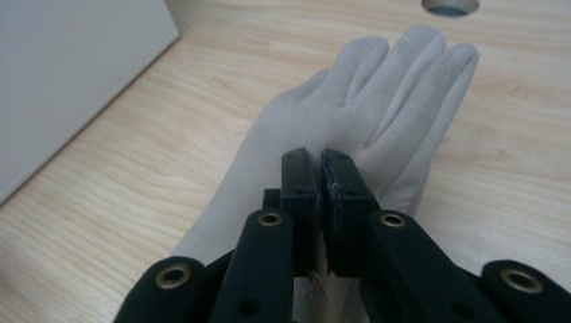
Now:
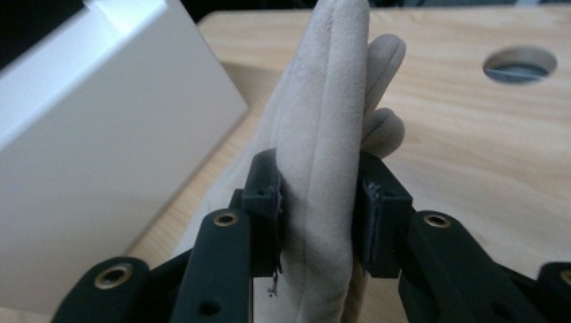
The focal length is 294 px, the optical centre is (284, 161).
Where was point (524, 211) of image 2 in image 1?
[474, 113]
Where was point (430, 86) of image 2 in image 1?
[377, 17]
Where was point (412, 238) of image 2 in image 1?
on the gripper
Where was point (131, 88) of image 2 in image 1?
out of view
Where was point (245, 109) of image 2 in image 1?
[176, 36]
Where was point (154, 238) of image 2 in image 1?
[55, 178]
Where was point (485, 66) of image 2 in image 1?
[423, 5]
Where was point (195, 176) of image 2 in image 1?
[113, 106]
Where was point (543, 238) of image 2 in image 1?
[492, 132]
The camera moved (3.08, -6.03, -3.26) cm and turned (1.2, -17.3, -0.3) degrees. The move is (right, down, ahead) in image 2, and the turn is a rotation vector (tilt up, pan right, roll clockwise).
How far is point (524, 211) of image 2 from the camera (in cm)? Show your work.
Same point in image 1: (474, 113)
Lens distortion: small
Without the rotation = (474, 113) rotated by (-1.2, 17.3, 0.3) degrees = (636, 107)
Parallax in x = 636 - 524 = 112 px
Pixels from centre = 636 - 284 = 352 px
Depth = (focal length × move right - pixels from centre × move ahead) / parallax = (294 × 3.08 - 352 × (-3.26)) / 112 = (905.52 - (-1147.52)) / 112 = 2053.04 / 112 = 18.3 cm
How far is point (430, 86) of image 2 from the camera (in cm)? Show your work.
Same point in image 1: (377, 17)
Lens distortion: small
Without the rotation = (377, 17) rotated by (-1.2, 17.3, 0.3) degrees = (488, 3)
Parallax in y = 3 - 86 = -83 px
Pixels from centre = 3 - 161 = -158 px
Depth = (focal length × move down - pixels from centre × move ahead) / parallax = (294 × (-6.03) - (-158) × (-3.26)) / (-83) = (-1772.82 - 515.08) / (-83) = -2287.9 / (-83) = 27.6 cm
